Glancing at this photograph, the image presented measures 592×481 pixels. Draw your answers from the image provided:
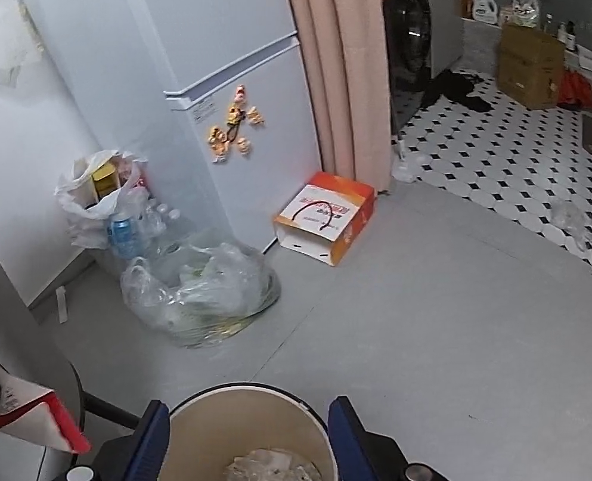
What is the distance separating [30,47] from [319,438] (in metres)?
1.177

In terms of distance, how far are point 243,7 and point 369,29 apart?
31.3cm

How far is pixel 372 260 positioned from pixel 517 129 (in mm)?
1223

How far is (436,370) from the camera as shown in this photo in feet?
2.619

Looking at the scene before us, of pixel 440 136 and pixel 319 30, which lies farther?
pixel 440 136

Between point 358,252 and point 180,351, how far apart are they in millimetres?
589

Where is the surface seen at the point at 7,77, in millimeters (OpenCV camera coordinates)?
(-780, -527, 733)

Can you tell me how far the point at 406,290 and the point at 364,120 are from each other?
492mm

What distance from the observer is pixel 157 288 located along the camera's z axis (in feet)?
2.681

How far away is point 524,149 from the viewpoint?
4.655 ft

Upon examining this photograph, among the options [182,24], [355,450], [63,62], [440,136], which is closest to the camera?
[355,450]

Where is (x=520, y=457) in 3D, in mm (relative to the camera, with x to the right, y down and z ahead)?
(537, 448, 609)

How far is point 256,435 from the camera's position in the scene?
0.510 meters

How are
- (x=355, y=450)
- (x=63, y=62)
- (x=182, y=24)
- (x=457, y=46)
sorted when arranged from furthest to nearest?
(x=457, y=46)
(x=63, y=62)
(x=182, y=24)
(x=355, y=450)

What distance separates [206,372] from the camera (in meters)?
0.872

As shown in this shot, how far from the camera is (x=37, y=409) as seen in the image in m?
0.149

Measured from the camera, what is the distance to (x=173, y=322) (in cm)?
85.2

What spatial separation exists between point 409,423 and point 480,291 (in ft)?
1.426

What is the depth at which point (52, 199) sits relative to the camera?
1030 mm

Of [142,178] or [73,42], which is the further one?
[142,178]

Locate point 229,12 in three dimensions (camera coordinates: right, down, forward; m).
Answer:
(-0.127, -0.527, 0.707)

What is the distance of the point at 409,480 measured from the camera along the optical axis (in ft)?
0.216
